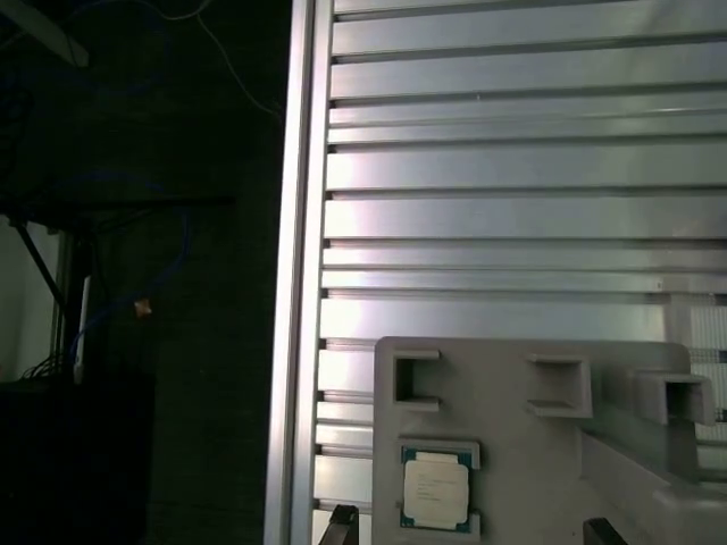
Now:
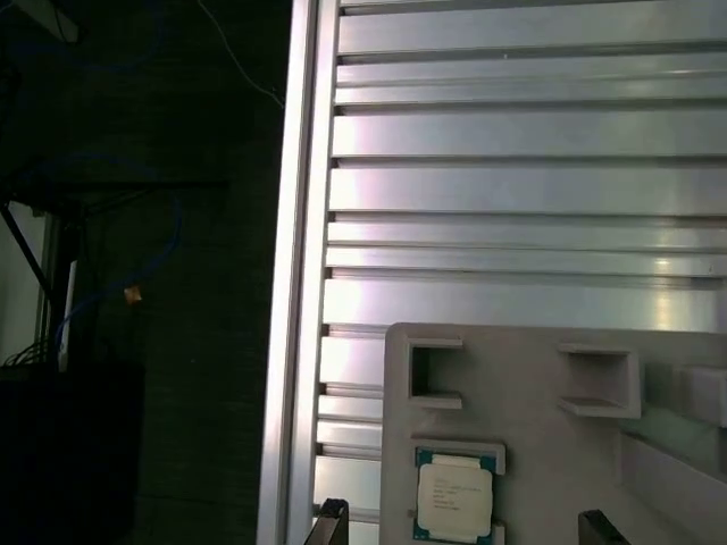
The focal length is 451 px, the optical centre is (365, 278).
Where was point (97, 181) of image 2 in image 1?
[108, 198]
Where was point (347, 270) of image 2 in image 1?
[341, 291]
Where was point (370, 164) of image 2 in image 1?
[361, 195]
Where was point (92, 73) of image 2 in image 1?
[103, 95]
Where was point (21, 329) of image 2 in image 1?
[37, 343]
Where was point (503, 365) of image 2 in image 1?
[479, 372]
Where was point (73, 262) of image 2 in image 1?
[87, 278]
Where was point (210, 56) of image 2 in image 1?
[215, 77]
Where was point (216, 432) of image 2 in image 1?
[224, 439]
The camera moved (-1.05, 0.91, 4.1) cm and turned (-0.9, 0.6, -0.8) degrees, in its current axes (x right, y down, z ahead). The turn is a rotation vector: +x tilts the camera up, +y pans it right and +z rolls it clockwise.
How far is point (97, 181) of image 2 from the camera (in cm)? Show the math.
In image 1: (108, 198)
Lens distortion: small
With the camera's turn undone = (108, 198) rotated by (0.9, -0.6, 0.8) degrees = (102, 187)
Shift in y = 187 - 181 = 6 px, too small to triangulate
Depth by eye: about 124.6 cm
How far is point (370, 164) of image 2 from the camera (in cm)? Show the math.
In image 1: (361, 195)
Lens distortion: small
With the camera's turn undone = (361, 195) rotated by (0.9, -0.6, 0.8) degrees = (357, 188)
Shift in y = 188 - 164 = 24 px
Pixels from centre = 188 - 278 = -90 px
Depth = (focal length * move down - pixels from centre * move ahead) / shift = (451 * 0.91 - (-90) * 4.1) / 24 = (410.41 - (-369)) / 24 = 779.41 / 24 = 32.5 cm
